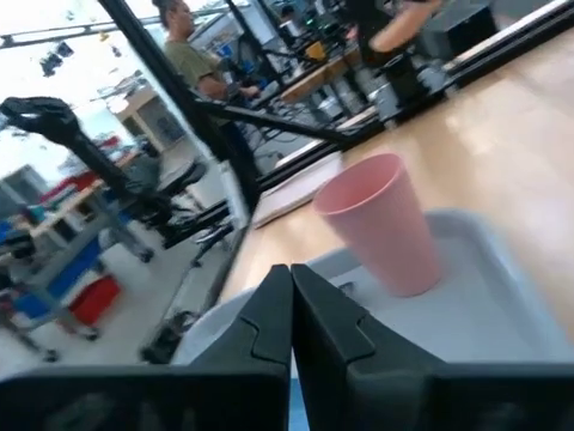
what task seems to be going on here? the gripper seems to be working with the things on the tray, maybe about to pick something up or put it down.
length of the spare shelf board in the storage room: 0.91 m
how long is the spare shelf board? 0.91 m
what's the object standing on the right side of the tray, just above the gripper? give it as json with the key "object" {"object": "pink cup"}
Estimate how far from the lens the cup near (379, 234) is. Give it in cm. The cup near (379, 234) sits about 30 cm away.
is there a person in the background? yes, someone is standing near the top of the picture.
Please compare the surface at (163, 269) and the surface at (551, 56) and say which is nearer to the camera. The surface at (551, 56) sits closer.
